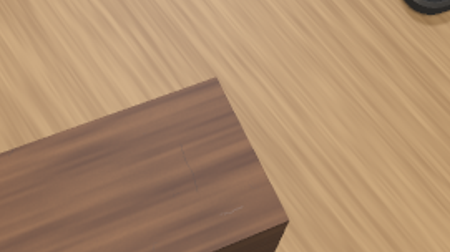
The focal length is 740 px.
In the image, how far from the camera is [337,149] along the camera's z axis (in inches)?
11.41

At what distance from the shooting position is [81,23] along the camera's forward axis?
30.6 cm

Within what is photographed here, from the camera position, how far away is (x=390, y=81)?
30.5 cm

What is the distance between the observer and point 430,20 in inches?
12.63

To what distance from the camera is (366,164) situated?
28.8 cm
